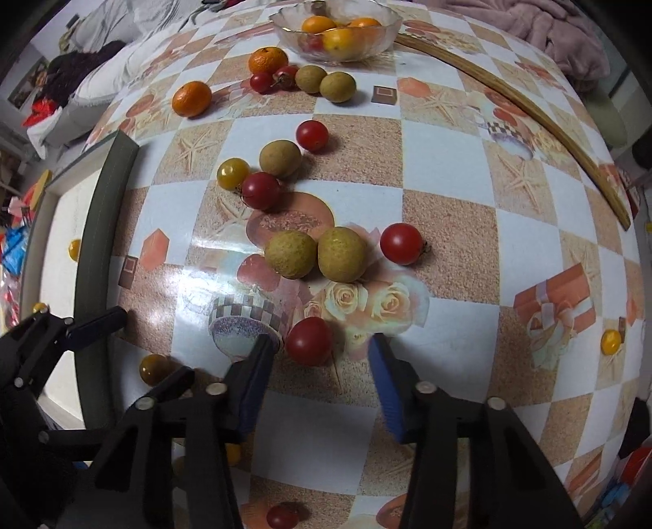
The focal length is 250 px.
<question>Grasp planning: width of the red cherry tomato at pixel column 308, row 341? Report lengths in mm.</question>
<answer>Around 23 millimeters, I'd say.</answer>
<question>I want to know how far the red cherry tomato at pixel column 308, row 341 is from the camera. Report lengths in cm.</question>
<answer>It's about 11.3 centimeters away.</answer>
